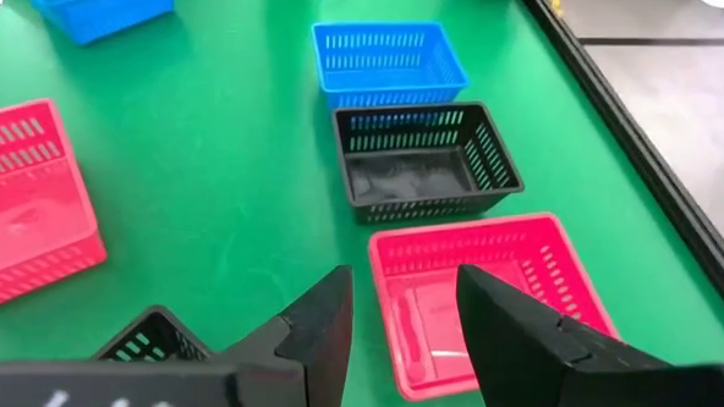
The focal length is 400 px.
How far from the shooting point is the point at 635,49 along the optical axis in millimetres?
2115

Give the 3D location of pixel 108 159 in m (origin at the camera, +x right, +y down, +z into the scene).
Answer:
(-0.237, -0.041, 0.371)

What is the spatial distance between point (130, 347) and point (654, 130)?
2146 millimetres

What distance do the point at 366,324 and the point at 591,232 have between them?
237 mm

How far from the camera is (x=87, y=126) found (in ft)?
1.285

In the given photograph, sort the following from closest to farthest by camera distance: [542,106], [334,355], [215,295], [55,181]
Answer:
[334,355] → [215,295] → [55,181] → [542,106]

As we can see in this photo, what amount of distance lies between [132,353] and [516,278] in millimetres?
286

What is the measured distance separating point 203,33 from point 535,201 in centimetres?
43.3

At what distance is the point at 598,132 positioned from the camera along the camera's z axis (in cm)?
46.0

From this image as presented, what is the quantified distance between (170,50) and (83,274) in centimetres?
28.5

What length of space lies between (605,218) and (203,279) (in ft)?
1.241

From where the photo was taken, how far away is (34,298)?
0.292m

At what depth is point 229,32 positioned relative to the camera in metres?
0.498

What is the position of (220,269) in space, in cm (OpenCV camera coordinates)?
(-11.4, 5.4, 31.9)

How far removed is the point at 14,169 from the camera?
347 mm

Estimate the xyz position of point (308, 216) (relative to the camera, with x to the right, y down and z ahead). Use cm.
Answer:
(-4.8, 1.2, 35.7)

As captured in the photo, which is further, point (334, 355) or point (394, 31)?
point (394, 31)

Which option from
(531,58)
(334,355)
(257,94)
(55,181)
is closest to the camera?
(334,355)

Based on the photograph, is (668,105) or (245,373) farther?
(668,105)

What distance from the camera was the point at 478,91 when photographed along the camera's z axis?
0.481m

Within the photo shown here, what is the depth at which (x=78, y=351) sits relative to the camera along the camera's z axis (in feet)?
0.900

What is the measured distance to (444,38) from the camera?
43.6 cm

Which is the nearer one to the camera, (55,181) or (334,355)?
(334,355)
